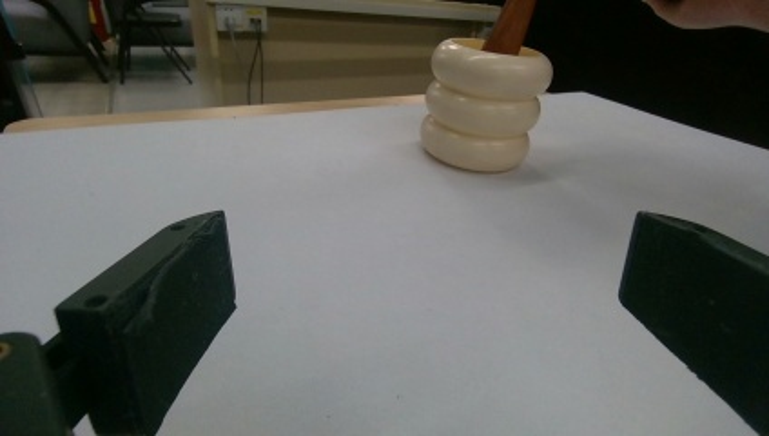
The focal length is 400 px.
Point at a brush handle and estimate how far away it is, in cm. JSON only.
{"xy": [503, 42], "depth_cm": 33.1}
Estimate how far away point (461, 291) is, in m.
0.218
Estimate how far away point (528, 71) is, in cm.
30.8
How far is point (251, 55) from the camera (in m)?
1.456
